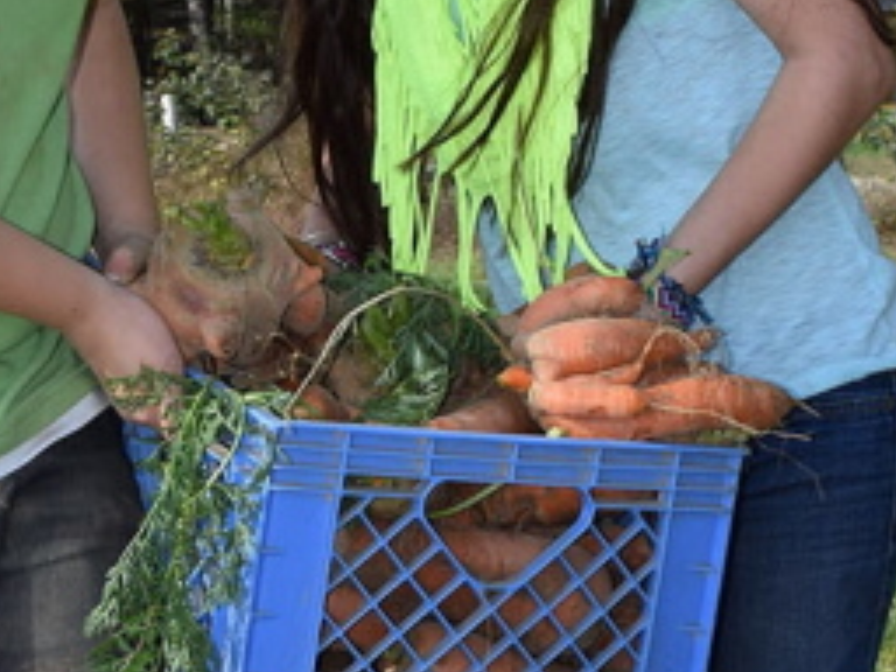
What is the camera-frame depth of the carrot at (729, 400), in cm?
252.5
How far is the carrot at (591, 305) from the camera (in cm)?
262.1
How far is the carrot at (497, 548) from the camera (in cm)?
250.0
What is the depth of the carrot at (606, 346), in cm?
254.9
